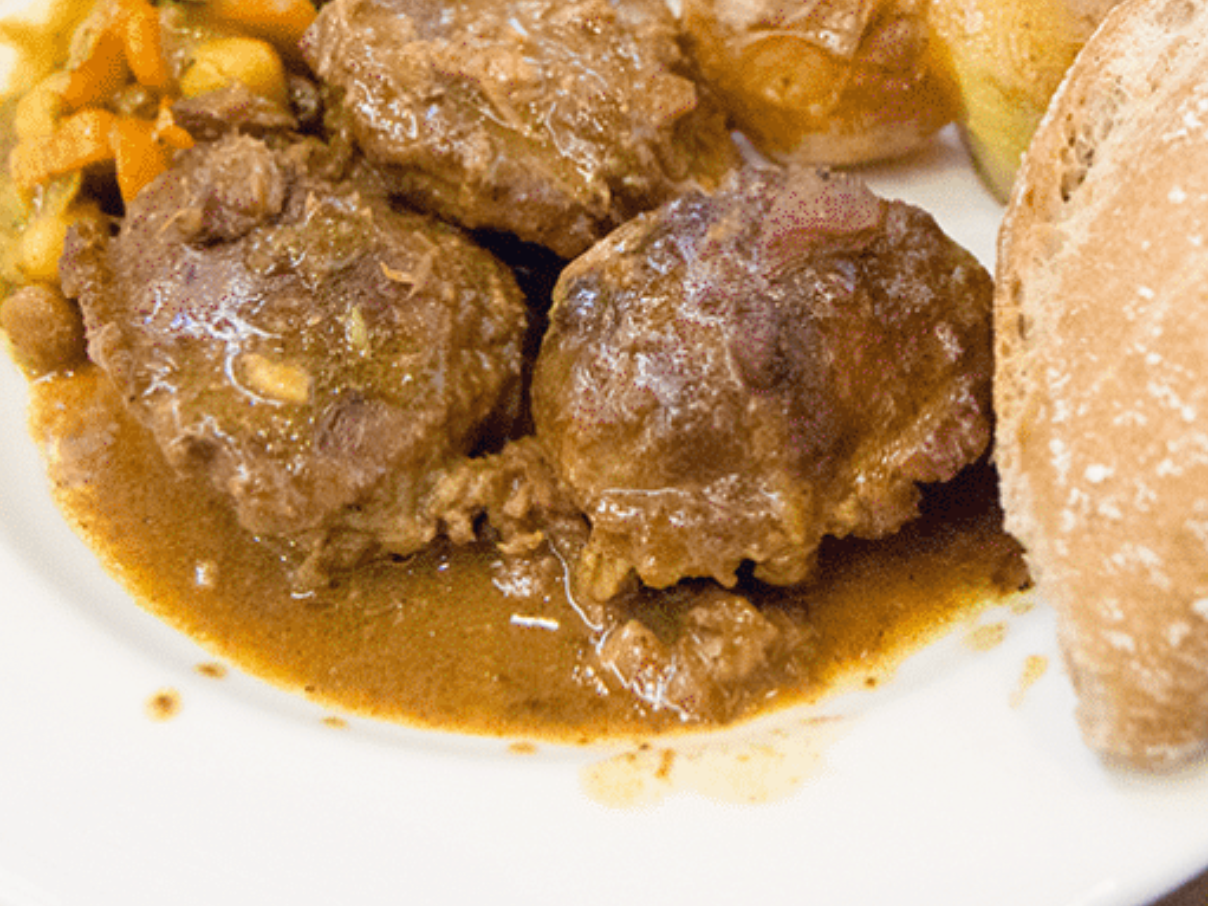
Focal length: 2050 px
**wondering how long the braised beef chunk at (306, 346) is**
~7.4 cm.

**The braised beef chunk at (306, 346) or the white plate, which one's closer?**
The white plate.

**Checking: how far is the roasted potato at (809, 24) from my camera right now?**
~34.8 cm.

